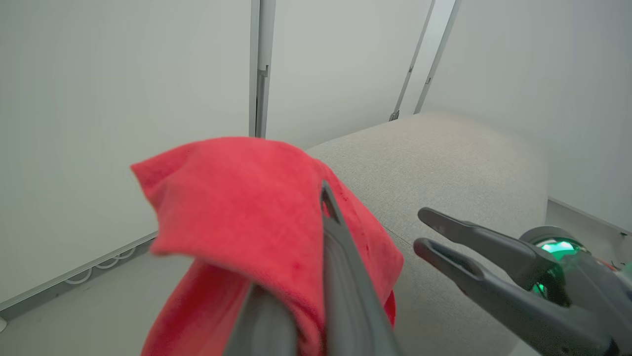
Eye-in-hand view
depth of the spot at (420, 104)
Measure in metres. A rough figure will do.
1.49
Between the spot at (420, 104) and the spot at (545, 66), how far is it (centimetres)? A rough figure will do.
60
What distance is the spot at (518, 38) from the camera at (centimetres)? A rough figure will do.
104
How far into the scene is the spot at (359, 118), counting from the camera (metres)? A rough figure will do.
1.29
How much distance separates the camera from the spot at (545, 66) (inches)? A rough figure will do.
39
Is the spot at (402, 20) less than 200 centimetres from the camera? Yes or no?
Yes.
